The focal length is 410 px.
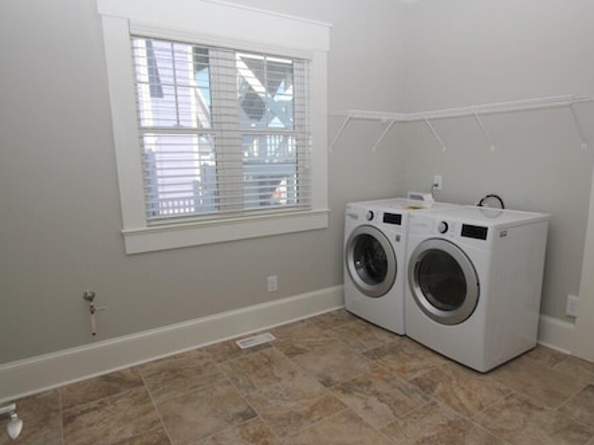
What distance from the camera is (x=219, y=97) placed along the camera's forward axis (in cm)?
273

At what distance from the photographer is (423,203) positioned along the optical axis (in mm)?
3140

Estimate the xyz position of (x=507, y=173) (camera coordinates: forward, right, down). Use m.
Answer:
(2.80, 1.49, -0.34)

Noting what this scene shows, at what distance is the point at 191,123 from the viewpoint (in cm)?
266

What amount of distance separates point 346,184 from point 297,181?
0.45 meters

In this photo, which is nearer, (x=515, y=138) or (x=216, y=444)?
(x=216, y=444)

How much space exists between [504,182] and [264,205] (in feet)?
5.68

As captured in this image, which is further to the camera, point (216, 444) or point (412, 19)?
point (412, 19)

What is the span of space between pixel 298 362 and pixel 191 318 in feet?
2.62

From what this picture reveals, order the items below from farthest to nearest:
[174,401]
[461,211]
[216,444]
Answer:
[461,211]
[174,401]
[216,444]

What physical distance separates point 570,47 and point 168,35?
241 centimetres

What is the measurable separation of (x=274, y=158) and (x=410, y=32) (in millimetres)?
1646

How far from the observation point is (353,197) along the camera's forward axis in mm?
3387

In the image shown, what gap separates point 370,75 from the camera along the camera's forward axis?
10.9ft

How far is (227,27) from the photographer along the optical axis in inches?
105

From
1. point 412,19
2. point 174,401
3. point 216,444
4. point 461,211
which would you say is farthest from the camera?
point 412,19

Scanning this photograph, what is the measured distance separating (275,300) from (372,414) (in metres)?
1.29

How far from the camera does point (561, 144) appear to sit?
98.3 inches

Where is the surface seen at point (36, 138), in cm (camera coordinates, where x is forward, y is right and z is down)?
(225, -135, -43)

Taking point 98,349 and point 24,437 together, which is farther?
point 98,349

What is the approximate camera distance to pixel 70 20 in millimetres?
2254

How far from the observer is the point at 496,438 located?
181 cm

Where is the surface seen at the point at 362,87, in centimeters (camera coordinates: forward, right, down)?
(329, 54, -108)
